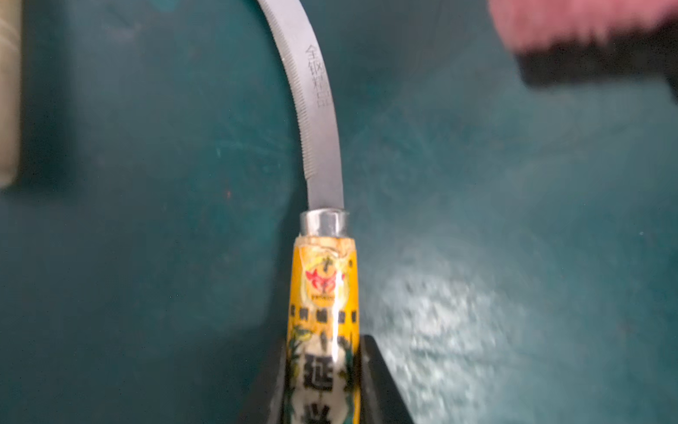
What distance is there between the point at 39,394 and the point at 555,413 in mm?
166

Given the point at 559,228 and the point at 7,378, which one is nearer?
the point at 7,378

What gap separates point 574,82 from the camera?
12.6cm

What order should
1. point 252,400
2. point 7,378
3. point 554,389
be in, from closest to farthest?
point 252,400, point 7,378, point 554,389

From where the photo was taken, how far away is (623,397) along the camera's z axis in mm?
111

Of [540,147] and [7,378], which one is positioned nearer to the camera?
[7,378]

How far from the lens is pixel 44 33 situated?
9.7 centimetres

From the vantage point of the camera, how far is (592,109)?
0.125m

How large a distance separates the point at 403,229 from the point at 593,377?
82 millimetres

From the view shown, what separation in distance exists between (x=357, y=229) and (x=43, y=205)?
4.18 inches

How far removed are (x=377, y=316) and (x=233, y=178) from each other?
0.222ft

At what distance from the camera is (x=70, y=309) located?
0.291ft

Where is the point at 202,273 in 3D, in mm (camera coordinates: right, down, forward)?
(-46, 19, 96)

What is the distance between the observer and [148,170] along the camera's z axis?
0.318ft

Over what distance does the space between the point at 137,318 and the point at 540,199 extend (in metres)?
0.150

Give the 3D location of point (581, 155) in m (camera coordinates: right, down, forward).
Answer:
(0.097, -0.022, 0.122)

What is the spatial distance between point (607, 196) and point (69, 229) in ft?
0.648

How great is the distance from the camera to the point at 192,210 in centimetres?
9.8

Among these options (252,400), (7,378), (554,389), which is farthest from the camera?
(554,389)

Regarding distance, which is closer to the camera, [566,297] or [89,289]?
[89,289]

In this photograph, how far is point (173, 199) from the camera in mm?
97

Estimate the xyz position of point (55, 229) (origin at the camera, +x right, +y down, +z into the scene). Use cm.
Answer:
(-9.4, 0.6, 9.0)

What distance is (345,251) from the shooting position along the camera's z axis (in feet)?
0.257
